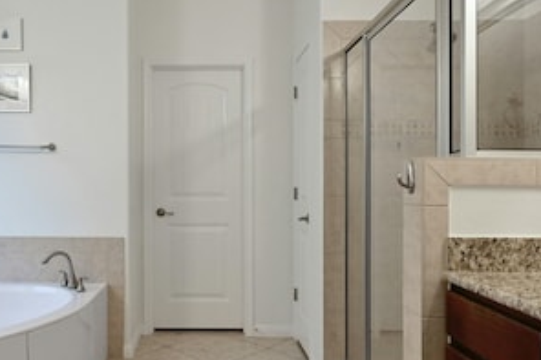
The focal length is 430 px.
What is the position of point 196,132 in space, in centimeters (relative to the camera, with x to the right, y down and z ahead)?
(-57, -35, 309)

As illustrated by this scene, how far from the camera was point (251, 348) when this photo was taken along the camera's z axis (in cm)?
286

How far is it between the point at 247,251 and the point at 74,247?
1195 mm

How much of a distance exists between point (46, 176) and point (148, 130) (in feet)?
2.63

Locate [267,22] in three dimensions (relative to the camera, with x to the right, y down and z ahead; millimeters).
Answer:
(-63, -1116, 3116)

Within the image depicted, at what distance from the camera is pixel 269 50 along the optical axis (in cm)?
312

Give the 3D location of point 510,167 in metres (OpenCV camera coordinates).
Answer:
(0.65, -0.04, 1.35)

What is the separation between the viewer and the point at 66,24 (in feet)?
8.14

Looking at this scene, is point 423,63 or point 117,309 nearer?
point 423,63

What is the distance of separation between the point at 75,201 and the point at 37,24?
1.12 meters

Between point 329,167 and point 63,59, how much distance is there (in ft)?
5.64

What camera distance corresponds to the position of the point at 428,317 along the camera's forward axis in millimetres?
1316

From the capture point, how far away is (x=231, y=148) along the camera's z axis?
312 cm

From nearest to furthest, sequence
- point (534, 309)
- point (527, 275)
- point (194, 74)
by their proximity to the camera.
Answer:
1. point (534, 309)
2. point (527, 275)
3. point (194, 74)

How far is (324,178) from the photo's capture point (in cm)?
245

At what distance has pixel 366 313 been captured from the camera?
2221 mm

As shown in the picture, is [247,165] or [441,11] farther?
[247,165]

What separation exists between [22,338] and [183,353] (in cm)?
118

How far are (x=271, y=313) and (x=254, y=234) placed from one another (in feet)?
1.87

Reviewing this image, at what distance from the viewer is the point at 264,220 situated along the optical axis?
3.13 meters

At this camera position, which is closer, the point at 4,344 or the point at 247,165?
the point at 4,344

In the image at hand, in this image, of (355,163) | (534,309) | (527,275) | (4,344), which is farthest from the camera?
(355,163)

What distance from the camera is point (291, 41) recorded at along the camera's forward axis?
3127 mm
